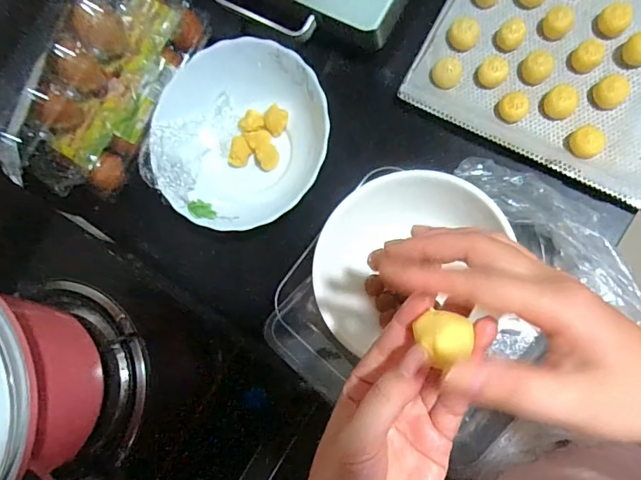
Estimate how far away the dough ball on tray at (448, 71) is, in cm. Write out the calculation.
Endpoints: (447, 56), (447, 90)
Actual size ≈ 3.5 cm
Apparent size = 90 − 56 = 34 px
Focal length ≈ 450 px
Distance from the camera = focal length × actual size / apparent size = 450 × 3.5 / 34 = 46.3 cm
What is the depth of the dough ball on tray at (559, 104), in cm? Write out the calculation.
Endpoints: (540, 102), (578, 102)
Actual size ≈ 3.7 cm
Apparent size = 578 − 540 = 38 px
Distance from the camera = focal length × actual size / apparent size = 450 × 3.7 / 38 = 43.8 cm
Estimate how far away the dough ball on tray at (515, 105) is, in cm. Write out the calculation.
Endpoints: (496, 107), (529, 107)
Actual size ≈ 3.3 cm
Apparent size = 529 − 496 = 33 px
Distance from the camera = focal length × actual size / apparent size = 450 × 3.3 / 33 = 45.0 cm
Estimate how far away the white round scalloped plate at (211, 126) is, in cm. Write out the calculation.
Endpoints: (241, 37), (241, 231)
Actual size ≈ 21.1 cm
Apparent size = 231 − 37 = 194 px
Distance from the camera = focal length × actual size / apparent size = 450 × 21.1 / 194 = 48.9 cm
